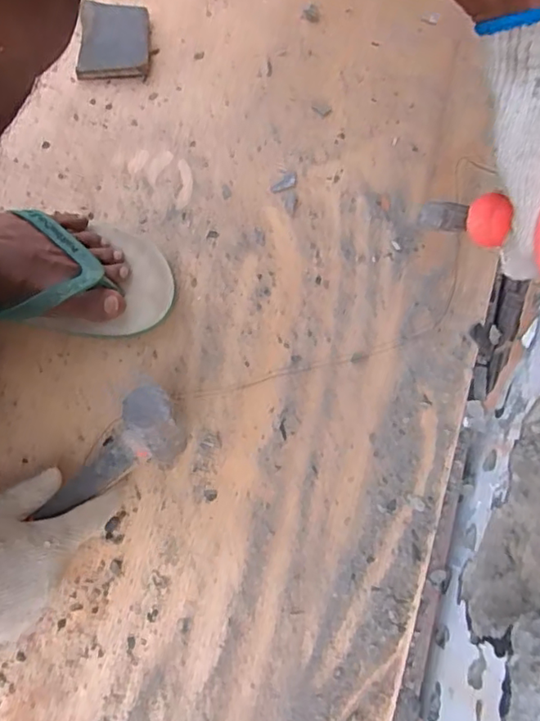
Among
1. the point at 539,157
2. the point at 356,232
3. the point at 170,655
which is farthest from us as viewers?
the point at 356,232

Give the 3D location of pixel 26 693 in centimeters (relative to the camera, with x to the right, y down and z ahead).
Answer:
(-20.7, 27.9, 46.9)

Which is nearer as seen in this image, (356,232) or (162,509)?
(162,509)

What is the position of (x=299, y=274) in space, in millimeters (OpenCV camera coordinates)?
(27, -87, 565)

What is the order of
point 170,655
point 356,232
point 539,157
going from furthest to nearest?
point 356,232, point 170,655, point 539,157

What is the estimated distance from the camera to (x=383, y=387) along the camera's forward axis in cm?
54.8

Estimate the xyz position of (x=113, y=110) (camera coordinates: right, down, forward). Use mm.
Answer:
(-169, -266, 585)

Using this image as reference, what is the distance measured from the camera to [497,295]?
0.591 m

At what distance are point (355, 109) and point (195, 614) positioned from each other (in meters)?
0.520

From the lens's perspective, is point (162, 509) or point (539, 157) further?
point (162, 509)

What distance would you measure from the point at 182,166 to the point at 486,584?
1.582 ft

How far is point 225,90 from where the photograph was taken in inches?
23.55

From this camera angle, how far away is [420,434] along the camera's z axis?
53.7 cm

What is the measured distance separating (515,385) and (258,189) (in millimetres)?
311

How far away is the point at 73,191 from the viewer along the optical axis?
0.563 metres

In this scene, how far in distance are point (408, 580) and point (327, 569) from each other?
0.071 m

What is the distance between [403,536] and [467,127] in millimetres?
415

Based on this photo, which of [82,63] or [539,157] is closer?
[539,157]

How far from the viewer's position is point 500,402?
0.546m

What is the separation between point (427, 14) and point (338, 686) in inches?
27.11

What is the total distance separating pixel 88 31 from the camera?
0.588 metres

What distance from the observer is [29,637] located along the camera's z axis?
1.565 feet

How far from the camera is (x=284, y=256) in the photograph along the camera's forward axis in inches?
22.34
